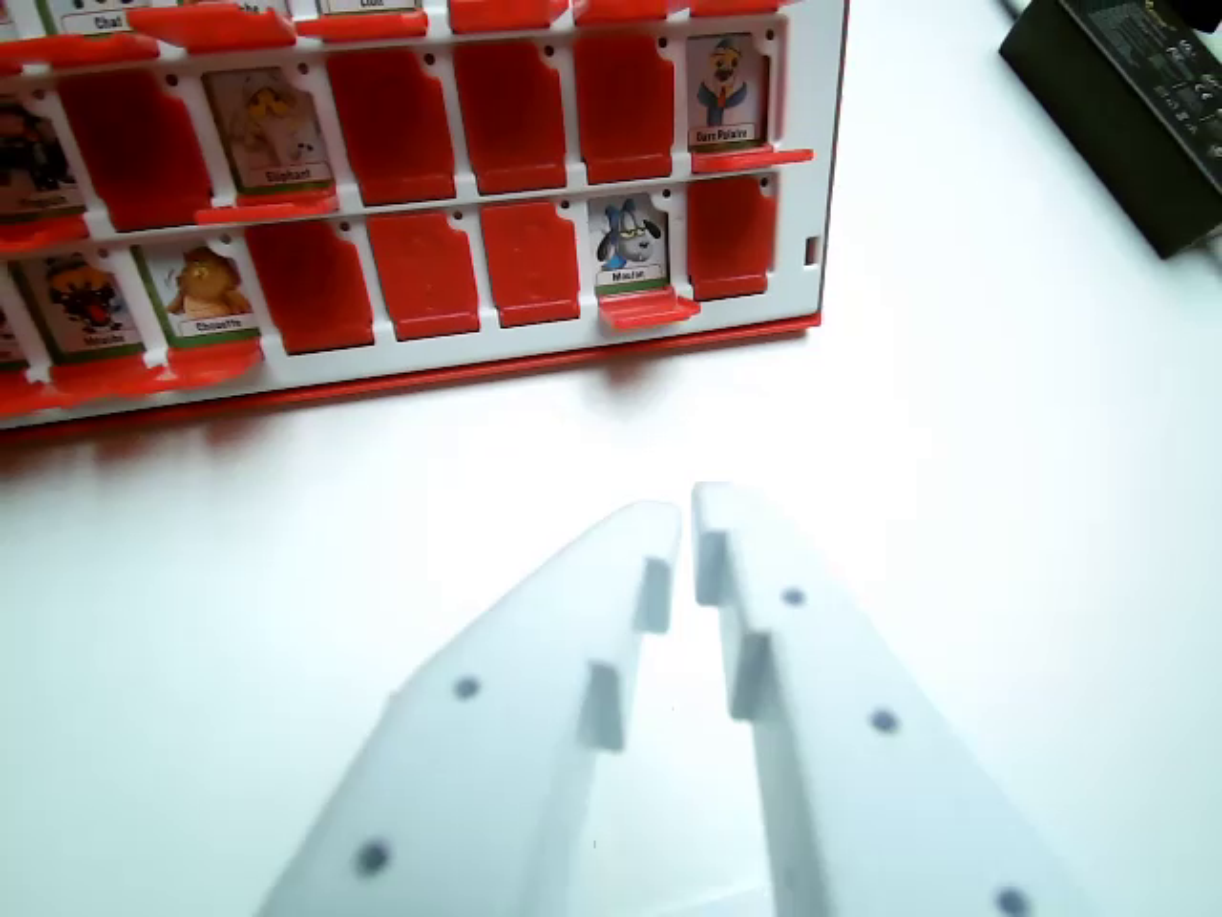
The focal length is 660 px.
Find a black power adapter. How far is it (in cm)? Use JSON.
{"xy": [1121, 75], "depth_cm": 25.0}
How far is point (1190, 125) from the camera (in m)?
0.24
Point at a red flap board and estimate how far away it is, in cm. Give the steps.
Position in the image: (388, 104)
Endpoints: (344, 134), (446, 116)
Apparent size = √((446 - 344)² + (134 - 116)²) = 104 px
True size ≈ 2.7 cm
Depth = focal length × true size / apparent size = 660 × 2.7 / 104 = 17.1 cm
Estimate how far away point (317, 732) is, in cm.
17.9
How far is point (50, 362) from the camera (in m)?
0.19
